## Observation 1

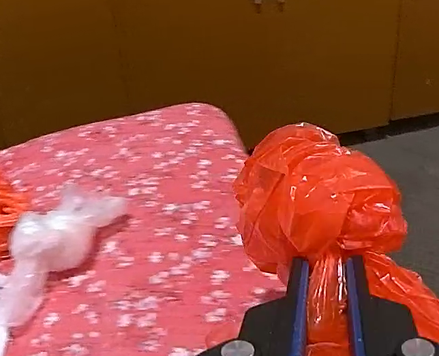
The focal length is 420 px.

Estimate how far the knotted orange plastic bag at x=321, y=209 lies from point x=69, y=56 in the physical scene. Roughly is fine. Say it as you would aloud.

nine hundred eighty-five millimetres

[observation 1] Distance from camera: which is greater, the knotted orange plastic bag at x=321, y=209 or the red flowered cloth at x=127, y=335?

the red flowered cloth

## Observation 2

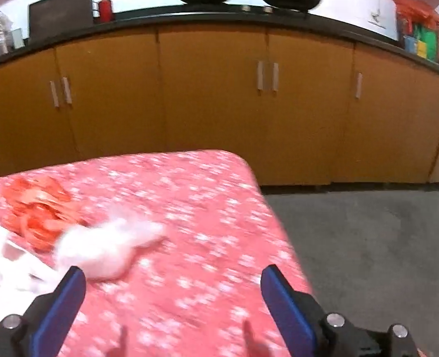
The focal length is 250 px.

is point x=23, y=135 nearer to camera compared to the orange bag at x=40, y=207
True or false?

false

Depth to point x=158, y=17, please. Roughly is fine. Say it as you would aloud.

six hundred ninety-six millimetres

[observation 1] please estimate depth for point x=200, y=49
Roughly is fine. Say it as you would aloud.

one thousand seven millimetres

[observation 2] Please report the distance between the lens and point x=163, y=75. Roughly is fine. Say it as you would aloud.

eight hundred sixteen millimetres

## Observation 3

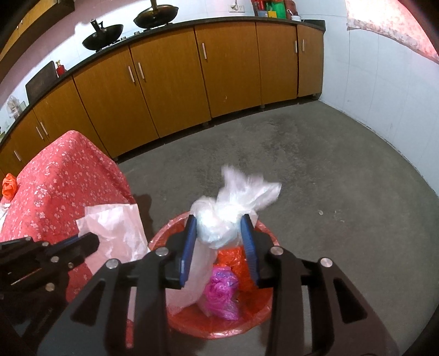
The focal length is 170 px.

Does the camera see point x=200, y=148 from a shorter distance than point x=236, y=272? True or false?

false

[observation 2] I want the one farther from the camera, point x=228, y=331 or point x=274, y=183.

point x=274, y=183

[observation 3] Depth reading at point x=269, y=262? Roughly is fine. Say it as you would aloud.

seventy-three millimetres

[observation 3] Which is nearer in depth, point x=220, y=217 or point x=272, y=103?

point x=220, y=217

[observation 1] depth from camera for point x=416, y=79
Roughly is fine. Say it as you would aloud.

one thousand one hundred forty-eight millimetres

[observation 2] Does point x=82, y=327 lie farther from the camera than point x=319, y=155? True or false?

false

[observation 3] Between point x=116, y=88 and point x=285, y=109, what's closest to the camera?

point x=116, y=88

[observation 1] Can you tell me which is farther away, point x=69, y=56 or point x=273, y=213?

point x=69, y=56

